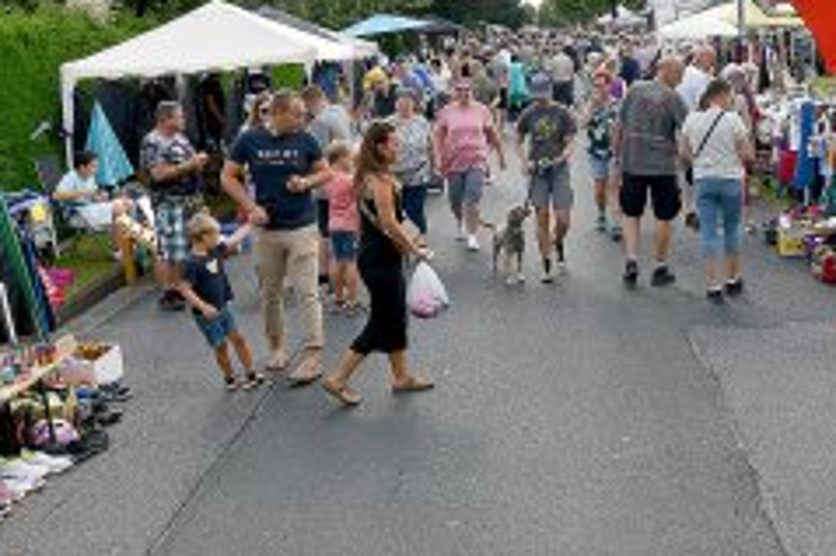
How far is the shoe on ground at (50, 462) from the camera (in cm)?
766.0
